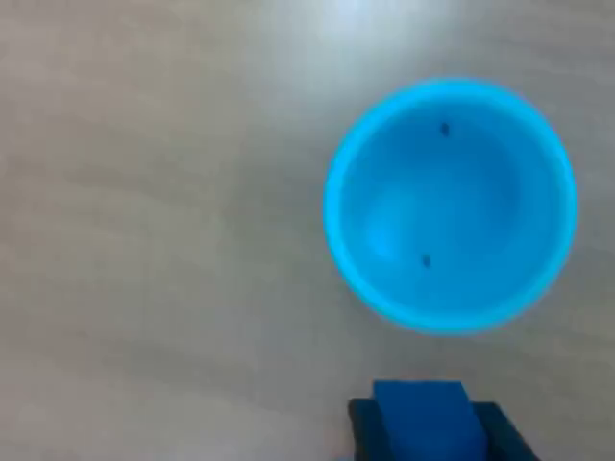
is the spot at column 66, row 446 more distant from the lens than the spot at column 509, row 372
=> Yes.
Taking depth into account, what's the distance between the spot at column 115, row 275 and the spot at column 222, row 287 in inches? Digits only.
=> 2.5
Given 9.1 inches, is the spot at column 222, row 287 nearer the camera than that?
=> No.
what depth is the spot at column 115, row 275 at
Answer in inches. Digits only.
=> 13.6
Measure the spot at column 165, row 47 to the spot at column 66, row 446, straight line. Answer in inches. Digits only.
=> 9.8
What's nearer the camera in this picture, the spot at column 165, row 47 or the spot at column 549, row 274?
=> spot at column 549, row 274
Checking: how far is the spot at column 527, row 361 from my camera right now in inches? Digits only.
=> 12.4
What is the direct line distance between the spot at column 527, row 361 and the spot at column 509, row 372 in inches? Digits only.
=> 0.4
